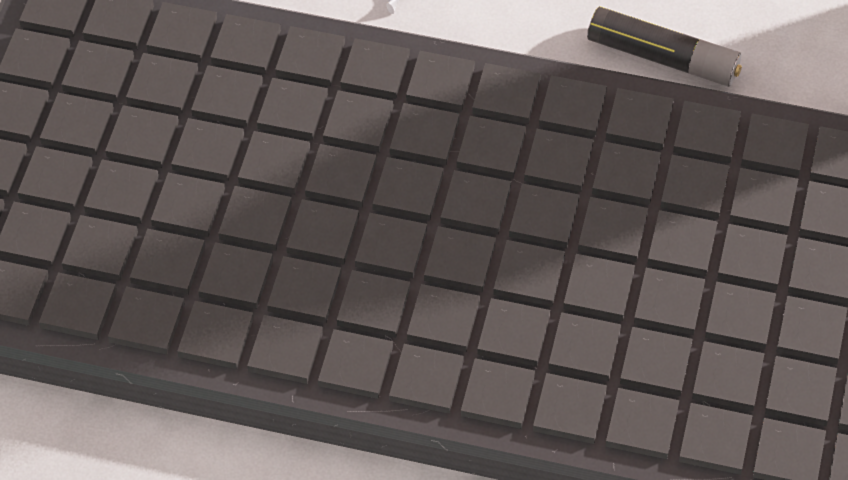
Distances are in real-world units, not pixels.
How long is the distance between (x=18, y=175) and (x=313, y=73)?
87 millimetres

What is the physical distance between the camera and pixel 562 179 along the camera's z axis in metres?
0.667

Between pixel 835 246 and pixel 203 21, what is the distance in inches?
7.47

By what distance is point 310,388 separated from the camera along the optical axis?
2.084 feet

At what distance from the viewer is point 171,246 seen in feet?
2.153

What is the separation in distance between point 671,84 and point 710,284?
0.220ft

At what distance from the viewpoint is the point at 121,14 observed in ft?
2.297

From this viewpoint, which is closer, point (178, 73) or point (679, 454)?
point (679, 454)

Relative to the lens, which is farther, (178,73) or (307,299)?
(178,73)

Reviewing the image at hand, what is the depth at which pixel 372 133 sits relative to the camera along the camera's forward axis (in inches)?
26.63

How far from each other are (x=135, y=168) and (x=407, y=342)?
92mm

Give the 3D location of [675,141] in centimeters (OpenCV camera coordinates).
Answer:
(6.9, -2.7, 67.4)

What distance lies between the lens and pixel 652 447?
0.622m

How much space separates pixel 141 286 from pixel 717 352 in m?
0.154

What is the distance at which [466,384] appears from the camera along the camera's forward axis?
635mm

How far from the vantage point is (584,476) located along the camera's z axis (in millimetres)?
622

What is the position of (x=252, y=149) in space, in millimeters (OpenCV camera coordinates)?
(-47, -25, 674)

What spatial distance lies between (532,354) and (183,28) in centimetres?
14.5

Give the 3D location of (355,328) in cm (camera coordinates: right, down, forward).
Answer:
(-1.8, 2.3, 64.5)

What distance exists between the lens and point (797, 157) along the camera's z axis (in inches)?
26.42
